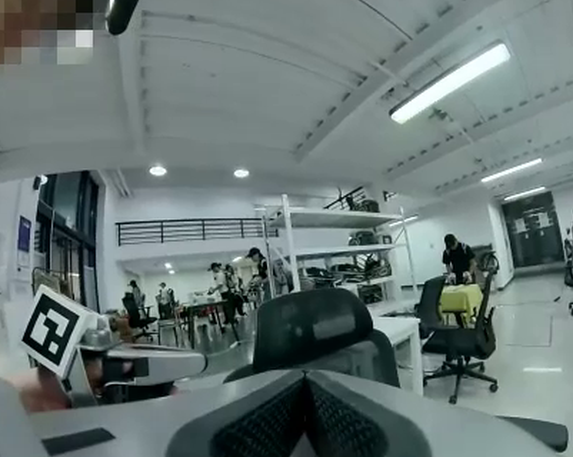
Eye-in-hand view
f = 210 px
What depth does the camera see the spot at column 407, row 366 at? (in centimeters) 192.7 cm
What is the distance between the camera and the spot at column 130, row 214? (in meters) 6.937 m
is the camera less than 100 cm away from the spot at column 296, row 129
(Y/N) N
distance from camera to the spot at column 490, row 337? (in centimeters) 114.2 cm
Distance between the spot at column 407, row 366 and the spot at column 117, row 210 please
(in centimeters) 915.5 cm
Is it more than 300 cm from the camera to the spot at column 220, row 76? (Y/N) N
